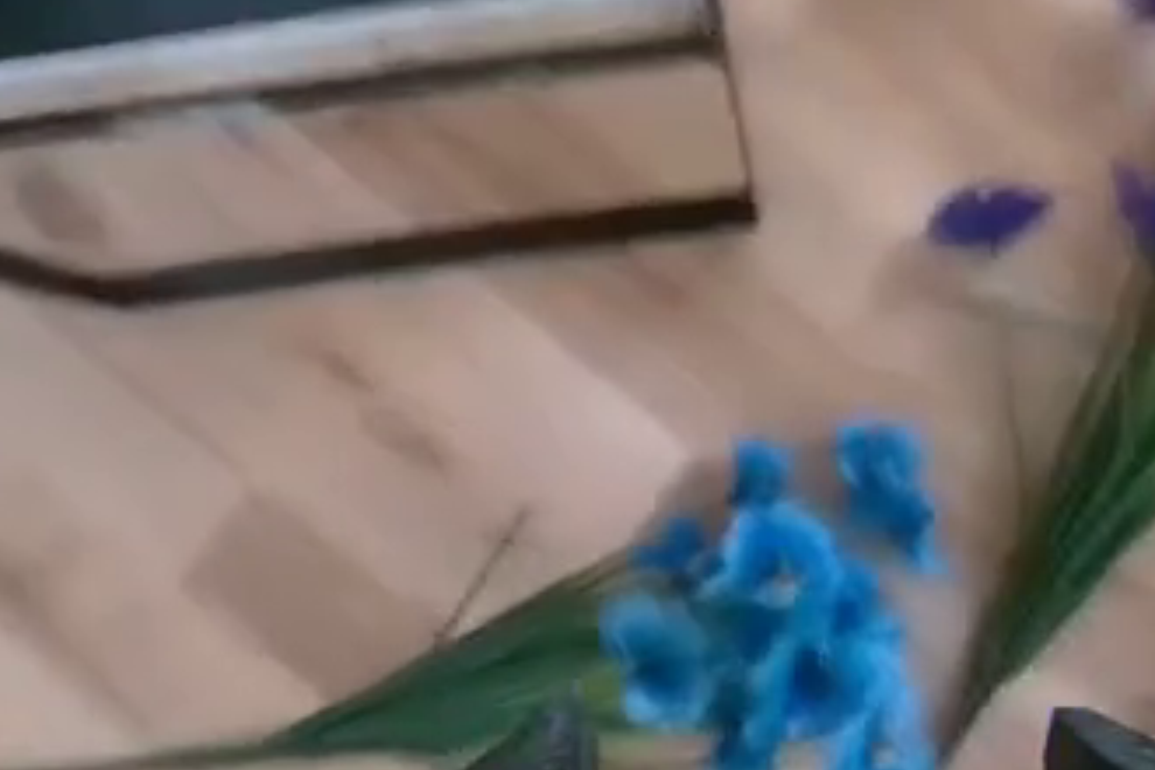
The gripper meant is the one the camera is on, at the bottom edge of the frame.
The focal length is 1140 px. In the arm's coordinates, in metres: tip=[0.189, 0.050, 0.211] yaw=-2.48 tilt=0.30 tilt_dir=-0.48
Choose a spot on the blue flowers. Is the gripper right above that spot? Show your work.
Blue flowers: pixel (782, 638)
Spot straight below the gripper: (867, 575)
Gap right in the picture ~ -0.020 m
Gap up in the picture ~ -0.012 m
Picture right, in the arm's axes = (cos(yaw), sin(yaw)) = (cos(-2.48), sin(-2.48)) = (-0.789, -0.614)
Picture up, in the arm's axes = (-sin(yaw), cos(yaw)) = (0.614, -0.789)
Move = gap right * picture right + gap up * picture up = -0.020 * (-0.789, -0.614) + (-0.012) * (0.614, -0.789) = (0.008, 0.022) m
Target = tip + move = (0.189, 0.050) + (0.008, 0.022) = (0.197, 0.072) m
Length of the move = sqrt(0.008**2 + 0.022**2) = 0.023 m
Lined up (within 0.02 m)? 0.023 >= 0.02, so no
